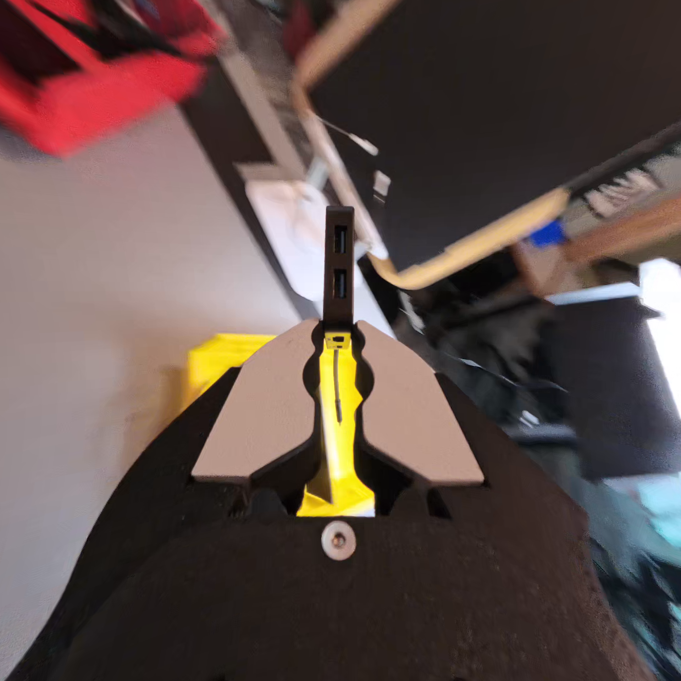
Operator: Compare the depth of the small black switch box at 339,263 and the point at 252,435; which is closer to the camera?
Robot: the point at 252,435
Operator: Report the depth value at the point at 460,131. (Unit: cm)
Robot: 33.7 cm
Operator: does the camera sit more than 120 cm from the point at 603,552
Answer yes or no.
Robot: yes
Operator: What's the distance from my viewpoint to the point at 438,284, in cm?
Robot: 220.6 cm
